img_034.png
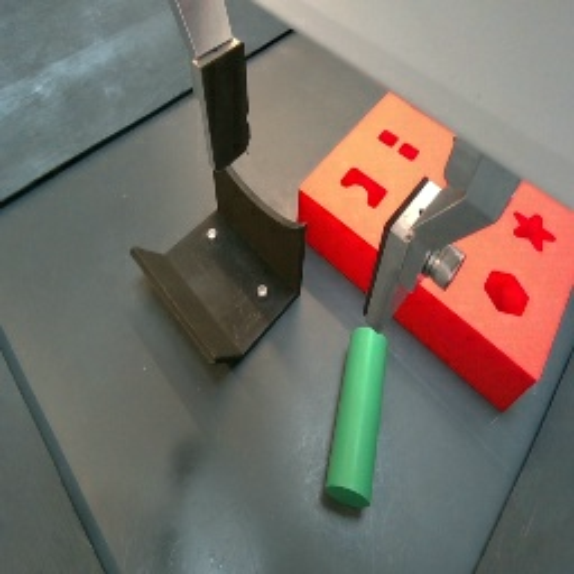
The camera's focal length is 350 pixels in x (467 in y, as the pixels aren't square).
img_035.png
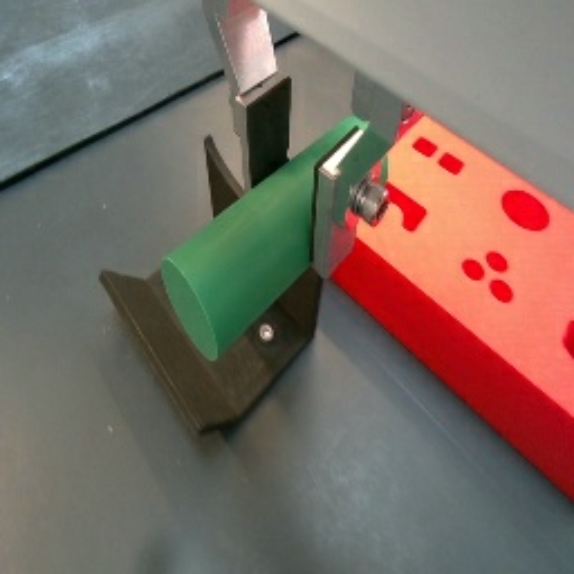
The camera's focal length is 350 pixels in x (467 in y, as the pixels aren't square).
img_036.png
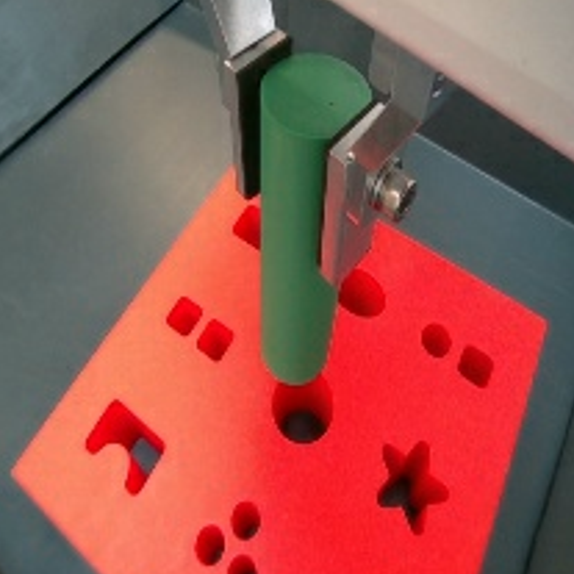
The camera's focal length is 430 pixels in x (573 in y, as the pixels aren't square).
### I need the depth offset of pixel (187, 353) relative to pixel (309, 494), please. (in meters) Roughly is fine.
0.04 m.

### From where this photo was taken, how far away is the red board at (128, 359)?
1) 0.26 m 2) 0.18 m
1) 0.26 m

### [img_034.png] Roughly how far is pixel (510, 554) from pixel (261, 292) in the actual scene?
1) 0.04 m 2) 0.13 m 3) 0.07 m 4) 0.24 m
4) 0.24 m

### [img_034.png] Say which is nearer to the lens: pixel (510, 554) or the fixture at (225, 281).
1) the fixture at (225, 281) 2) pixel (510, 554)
2) pixel (510, 554)

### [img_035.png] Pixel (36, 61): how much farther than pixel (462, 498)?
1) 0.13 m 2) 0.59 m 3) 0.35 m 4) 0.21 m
1) 0.13 m

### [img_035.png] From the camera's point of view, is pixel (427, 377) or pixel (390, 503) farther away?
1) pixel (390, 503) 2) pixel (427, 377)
2) pixel (427, 377)

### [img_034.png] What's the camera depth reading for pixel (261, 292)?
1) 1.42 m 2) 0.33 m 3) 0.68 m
2) 0.33 m

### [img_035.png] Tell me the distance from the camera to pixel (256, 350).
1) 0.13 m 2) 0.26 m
2) 0.26 m

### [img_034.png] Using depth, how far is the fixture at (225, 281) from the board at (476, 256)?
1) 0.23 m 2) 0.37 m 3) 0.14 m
1) 0.23 m

